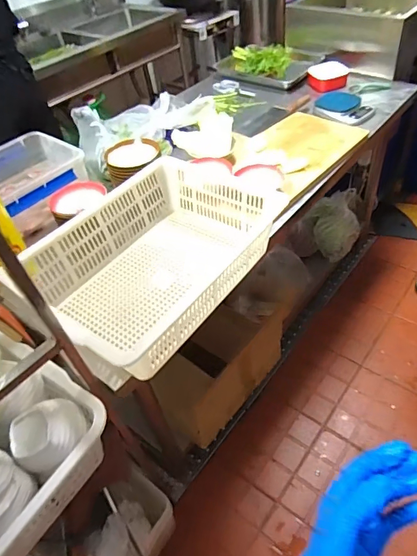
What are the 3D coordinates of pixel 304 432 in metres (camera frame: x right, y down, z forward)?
(0.320, 0.508, 1.359)

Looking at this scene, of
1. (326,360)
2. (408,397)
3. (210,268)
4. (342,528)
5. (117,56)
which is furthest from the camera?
(117,56)

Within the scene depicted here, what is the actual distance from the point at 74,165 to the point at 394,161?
159.3cm

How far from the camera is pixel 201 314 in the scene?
805 millimetres

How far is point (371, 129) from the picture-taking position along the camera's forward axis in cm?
120.9

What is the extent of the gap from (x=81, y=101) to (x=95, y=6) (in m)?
0.63

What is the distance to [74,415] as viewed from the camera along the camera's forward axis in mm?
708

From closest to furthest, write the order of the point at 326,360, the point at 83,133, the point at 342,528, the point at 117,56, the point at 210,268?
the point at 342,528 < the point at 210,268 < the point at 83,133 < the point at 326,360 < the point at 117,56

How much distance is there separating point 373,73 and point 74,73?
147.9cm

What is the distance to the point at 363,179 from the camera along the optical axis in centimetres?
177.6

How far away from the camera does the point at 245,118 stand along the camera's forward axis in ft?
4.54

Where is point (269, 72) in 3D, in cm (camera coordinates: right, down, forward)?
(23.2, -77.1, 152.4)

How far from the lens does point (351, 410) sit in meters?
1.39

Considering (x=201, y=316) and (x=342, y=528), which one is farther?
(x=201, y=316)

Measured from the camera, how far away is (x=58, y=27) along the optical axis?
7.355 ft

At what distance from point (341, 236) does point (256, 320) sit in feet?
1.62

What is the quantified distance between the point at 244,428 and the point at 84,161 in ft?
3.20

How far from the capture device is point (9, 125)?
68.83 inches

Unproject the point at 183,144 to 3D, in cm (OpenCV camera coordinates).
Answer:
(-6.9, -37.6, 116.3)

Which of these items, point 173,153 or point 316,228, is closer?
point 173,153

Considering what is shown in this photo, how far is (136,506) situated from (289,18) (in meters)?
1.70

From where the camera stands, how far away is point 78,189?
3.423ft

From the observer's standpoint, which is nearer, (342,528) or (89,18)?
(342,528)
